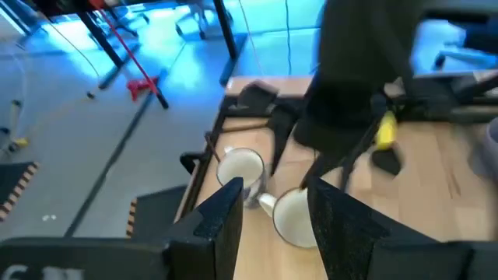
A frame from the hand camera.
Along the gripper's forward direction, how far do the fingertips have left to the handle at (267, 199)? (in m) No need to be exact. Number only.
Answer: 0.28
